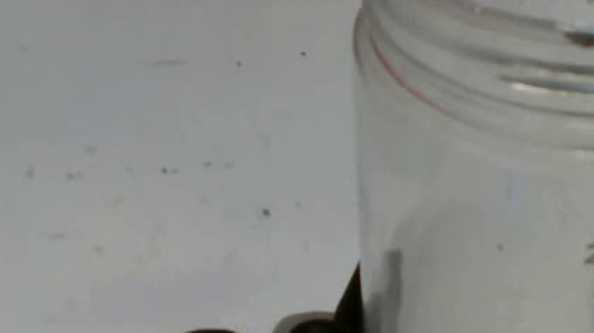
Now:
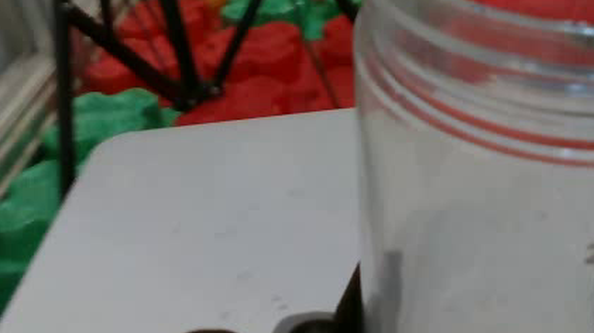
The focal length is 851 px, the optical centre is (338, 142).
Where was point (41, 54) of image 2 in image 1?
out of view
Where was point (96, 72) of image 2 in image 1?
out of view
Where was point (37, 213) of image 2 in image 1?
out of view
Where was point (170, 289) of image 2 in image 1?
out of view
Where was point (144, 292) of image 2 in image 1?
out of view
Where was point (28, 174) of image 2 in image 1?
out of view
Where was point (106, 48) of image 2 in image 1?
out of view
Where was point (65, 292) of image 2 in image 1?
out of view
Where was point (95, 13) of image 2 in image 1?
out of view
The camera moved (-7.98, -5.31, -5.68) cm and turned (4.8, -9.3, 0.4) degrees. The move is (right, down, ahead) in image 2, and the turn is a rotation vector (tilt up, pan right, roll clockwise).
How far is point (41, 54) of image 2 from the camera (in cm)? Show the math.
In image 1: out of view, so can't triangulate
Depth ≈ 104.9 cm
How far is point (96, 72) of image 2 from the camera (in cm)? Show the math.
In image 1: out of view, so can't triangulate
Depth ≈ 105.7 cm
